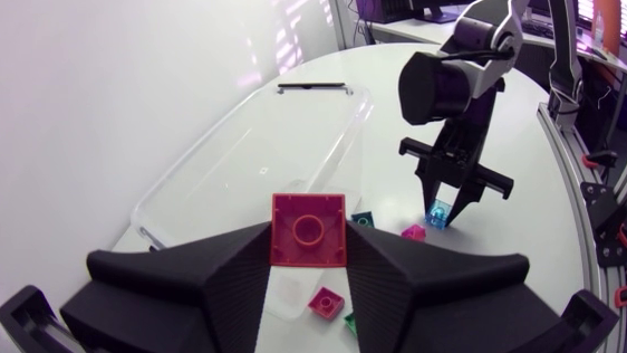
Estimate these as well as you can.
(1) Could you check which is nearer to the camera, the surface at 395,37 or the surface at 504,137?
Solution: the surface at 504,137
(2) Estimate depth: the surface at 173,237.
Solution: 10.7 inches
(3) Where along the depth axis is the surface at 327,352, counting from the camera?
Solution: 9.7 inches
